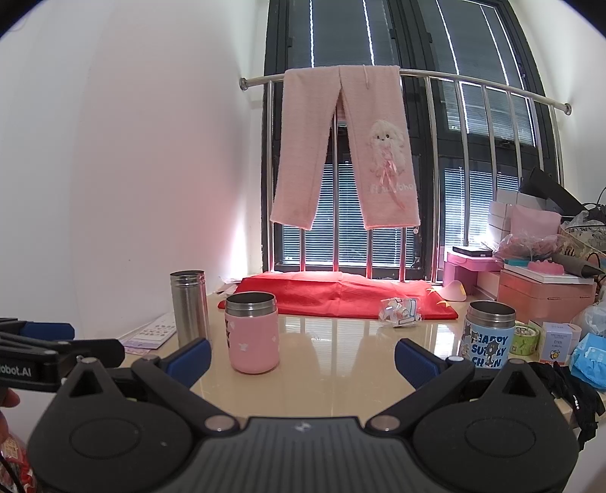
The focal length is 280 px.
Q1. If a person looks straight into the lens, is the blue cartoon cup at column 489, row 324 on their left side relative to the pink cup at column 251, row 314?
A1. yes

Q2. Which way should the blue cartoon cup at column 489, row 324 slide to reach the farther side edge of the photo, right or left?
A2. left

